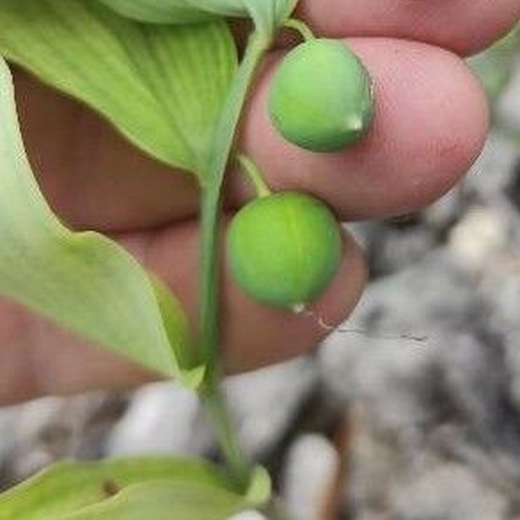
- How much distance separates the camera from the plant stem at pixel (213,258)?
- Its depth is about 0.232 meters.
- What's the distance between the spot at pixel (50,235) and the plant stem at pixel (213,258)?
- Around 0.021 meters.
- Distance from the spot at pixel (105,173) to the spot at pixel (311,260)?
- About 0.049 meters, straight-line.
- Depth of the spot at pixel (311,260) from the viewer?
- Close to 0.218 meters.
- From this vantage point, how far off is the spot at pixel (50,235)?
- That's 0.219 meters.
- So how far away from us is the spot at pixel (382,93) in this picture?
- Close to 0.226 meters.
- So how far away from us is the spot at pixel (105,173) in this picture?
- About 0.259 meters.
